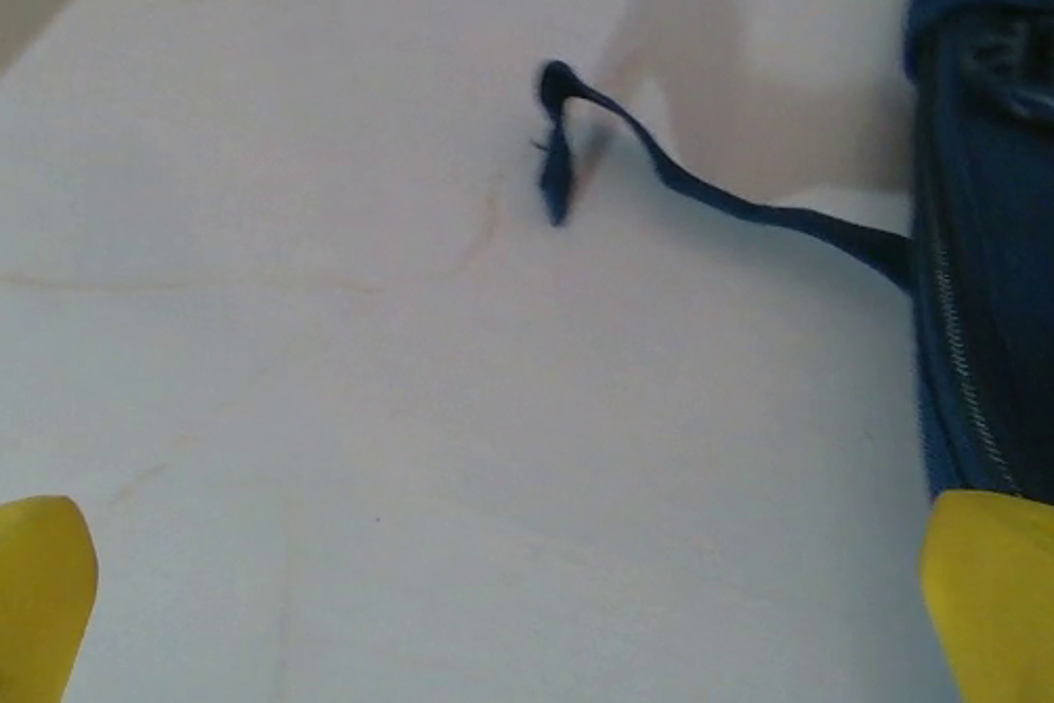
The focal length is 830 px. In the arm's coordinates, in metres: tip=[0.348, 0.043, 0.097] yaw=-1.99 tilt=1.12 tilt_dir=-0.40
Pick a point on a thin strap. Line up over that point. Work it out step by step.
Thin strap: at (702, 192)
Where the gripper would land: (527, 677)
Gap right in the picture ~ 0.050 m
Gap up in the picture ~ 0.110 m
Picture right, in the arm's axes = (cos(yaw), sin(yaw)) = (cos(-1.99), sin(-1.99)) = (-0.407, -0.913)
Picture up, in the arm's axes = (-sin(yaw), cos(yaw)) = (0.913, -0.407)
Move = gap right * picture right + gap up * picture up = 0.050 * (-0.407, -0.913) + 0.110 * (0.913, -0.407) = (0.080, -0.090) m
Goal = tip + move = (0.348, 0.043) + (0.080, -0.090) = (0.428, -0.047) m
Distance to move = sqrt(0.080**2 + (-0.090)**2) = 0.120 m
Lined up already (within 0.02 m)? 0.120 >= 0.02, so no
